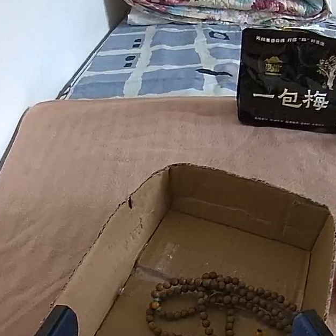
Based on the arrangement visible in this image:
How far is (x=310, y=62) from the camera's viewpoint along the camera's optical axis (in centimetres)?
42.1

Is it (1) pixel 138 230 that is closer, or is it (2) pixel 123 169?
(1) pixel 138 230

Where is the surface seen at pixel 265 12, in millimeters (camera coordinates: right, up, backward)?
(319, 542, -1005)

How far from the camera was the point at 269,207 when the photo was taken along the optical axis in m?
0.295

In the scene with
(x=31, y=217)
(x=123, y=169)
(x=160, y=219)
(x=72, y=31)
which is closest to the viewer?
(x=160, y=219)

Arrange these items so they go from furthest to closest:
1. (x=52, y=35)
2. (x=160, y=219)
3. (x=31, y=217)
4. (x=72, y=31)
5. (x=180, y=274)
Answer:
(x=72, y=31)
(x=52, y=35)
(x=31, y=217)
(x=160, y=219)
(x=180, y=274)

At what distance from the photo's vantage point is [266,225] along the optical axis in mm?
306

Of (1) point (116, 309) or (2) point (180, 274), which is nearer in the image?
(1) point (116, 309)

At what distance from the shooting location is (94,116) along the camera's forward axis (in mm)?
513

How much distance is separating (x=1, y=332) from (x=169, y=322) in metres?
0.154

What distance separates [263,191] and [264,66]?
8.80 inches

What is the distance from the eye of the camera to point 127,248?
28.2cm

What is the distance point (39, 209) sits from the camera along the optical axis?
36.4 cm

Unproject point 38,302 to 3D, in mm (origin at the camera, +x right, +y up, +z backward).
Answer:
(-121, -118, -267)

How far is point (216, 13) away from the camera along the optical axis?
1.016 meters

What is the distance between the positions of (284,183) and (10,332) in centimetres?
33.9

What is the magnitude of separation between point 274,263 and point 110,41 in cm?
84.1

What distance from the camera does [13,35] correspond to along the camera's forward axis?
0.471 m

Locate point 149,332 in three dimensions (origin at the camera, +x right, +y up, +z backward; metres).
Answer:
(-0.016, -0.131, -0.242)

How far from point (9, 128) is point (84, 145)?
0.138 m

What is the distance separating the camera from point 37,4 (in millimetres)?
544

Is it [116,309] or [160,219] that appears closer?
[116,309]

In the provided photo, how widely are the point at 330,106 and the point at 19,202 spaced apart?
44.2 cm
